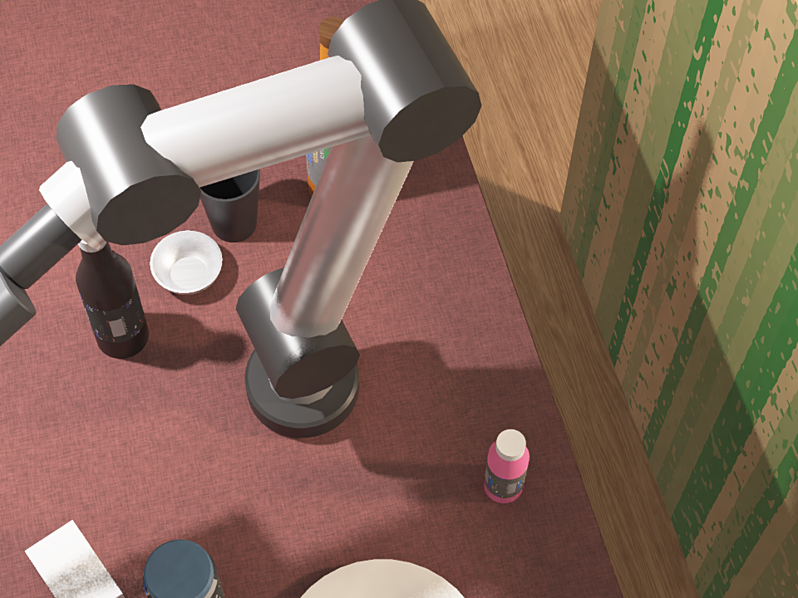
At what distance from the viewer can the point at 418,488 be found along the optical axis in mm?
1705

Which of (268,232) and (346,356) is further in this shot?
(268,232)

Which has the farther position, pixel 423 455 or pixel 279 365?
pixel 423 455

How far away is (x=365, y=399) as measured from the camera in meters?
1.755

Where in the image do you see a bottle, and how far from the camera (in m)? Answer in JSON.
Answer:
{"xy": [506, 467], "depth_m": 1.620}

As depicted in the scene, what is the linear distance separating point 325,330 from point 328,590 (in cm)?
27.8

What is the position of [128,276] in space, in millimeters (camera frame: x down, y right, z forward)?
(-24, -286, 1661)

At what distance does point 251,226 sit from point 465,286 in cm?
26.0

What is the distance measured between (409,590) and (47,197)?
58.0cm

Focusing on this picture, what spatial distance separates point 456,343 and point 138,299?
362mm

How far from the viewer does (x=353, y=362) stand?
5.373 feet

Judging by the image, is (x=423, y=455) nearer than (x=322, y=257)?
No

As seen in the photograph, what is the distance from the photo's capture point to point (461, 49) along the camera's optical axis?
3125mm

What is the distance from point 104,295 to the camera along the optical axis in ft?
5.412

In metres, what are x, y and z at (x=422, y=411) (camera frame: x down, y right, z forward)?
(0.126, 0.026, 1.749)

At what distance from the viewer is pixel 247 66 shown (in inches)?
77.65

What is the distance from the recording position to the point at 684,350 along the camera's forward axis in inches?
93.32

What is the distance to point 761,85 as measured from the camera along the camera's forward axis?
6.061ft
